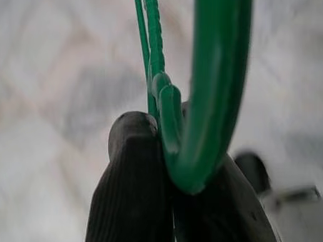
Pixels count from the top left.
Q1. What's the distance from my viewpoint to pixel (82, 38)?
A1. 75.6 cm

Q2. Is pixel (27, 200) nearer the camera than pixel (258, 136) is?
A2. No

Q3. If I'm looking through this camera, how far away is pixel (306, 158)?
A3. 63.3 cm

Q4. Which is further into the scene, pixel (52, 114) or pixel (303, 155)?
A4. Pixel (52, 114)

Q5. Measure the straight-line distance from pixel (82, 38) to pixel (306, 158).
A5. 60.6 cm

